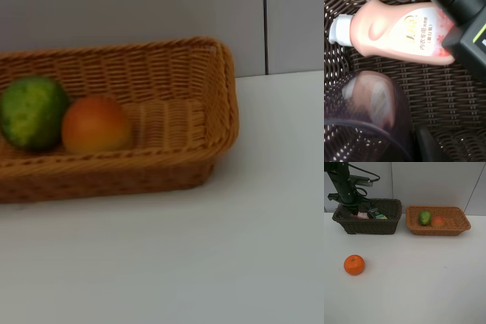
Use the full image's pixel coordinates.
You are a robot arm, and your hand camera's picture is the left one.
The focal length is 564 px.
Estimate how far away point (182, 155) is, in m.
0.460
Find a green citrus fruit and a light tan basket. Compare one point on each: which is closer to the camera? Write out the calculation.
Green citrus fruit: pixel (33, 113), depth ≈ 50.5 cm
Light tan basket: pixel (180, 122), depth ≈ 57.0 cm
Comparison: 50.5 < 57.0
Closer: green citrus fruit
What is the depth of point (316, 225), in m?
0.478
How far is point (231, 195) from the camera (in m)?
0.513
